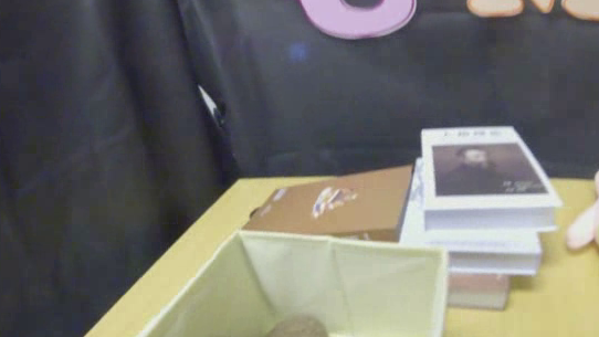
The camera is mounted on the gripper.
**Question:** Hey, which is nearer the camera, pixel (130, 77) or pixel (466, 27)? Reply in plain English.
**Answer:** Of pixel (130, 77) and pixel (466, 27), the one in front from the camera's view is pixel (466, 27).

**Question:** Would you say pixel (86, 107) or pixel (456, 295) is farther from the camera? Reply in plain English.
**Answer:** In this photo, of pixel (86, 107) and pixel (456, 295), the more distant one is pixel (86, 107).

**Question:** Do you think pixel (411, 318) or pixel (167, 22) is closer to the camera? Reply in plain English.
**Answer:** Between pixel (411, 318) and pixel (167, 22), the one that comes first in depth is pixel (411, 318).

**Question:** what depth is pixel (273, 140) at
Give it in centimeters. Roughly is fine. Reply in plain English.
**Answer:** Pixel (273, 140) lies at roughly 101 centimeters from the camera.

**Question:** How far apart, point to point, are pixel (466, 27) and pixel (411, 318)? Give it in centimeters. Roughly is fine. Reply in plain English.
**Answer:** A string stretched from pixel (466, 27) to pixel (411, 318) would measure 67 centimeters.

